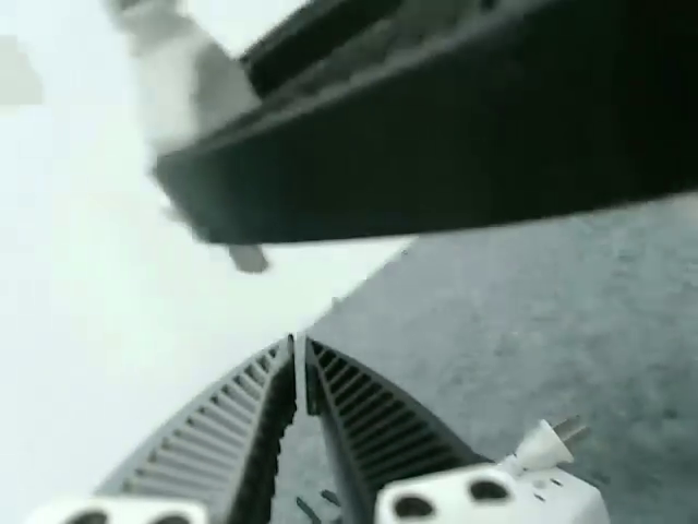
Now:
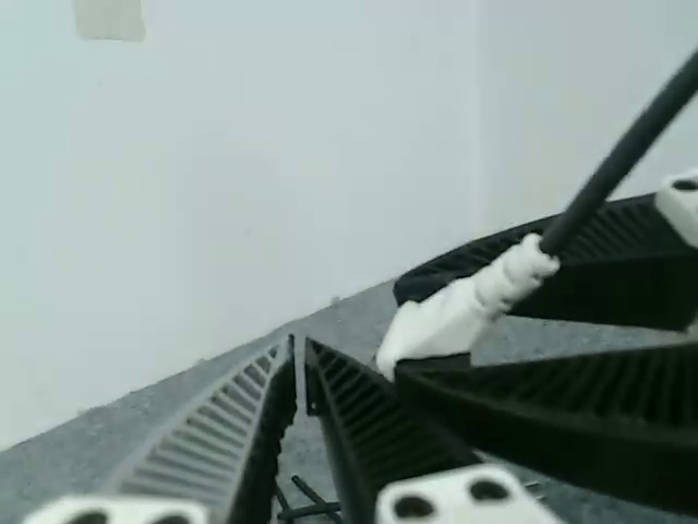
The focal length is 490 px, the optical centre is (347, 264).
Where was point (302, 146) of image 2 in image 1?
hidden
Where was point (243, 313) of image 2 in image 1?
[238, 348]
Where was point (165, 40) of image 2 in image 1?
[70, 97]
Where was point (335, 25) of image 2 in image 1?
[243, 35]
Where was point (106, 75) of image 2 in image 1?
[19, 147]
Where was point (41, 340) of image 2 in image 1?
[31, 432]
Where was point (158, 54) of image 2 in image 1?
[67, 111]
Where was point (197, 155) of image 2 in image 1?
[139, 201]
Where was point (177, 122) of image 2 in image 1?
[107, 174]
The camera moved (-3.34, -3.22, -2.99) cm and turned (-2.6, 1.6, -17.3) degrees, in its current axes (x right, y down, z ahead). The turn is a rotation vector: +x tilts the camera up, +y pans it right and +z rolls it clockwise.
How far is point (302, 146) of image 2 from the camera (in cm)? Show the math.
Match in image 1: hidden, so can't triangulate
Depth by eye ≈ 58.4 cm
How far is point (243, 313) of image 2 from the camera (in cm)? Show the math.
Match in image 1: (238, 348)
Lens distortion: small
Corrected for the turn = (238, 348) rotated by (2.6, -1.6, 17.3) degrees = (208, 288)
Disparity in x = 208 - 243 = -35 px
Pixels from centre = 208 - 347 = -139 px
Depth = (focal length × move right - pixels from centre × move ahead) / disparity = (490 × (-3.34) - (-139) × (-2.99)) / (-35) = (-1636.6 - 415.61) / (-35) = -2052.21 / (-35) = 58.6 cm
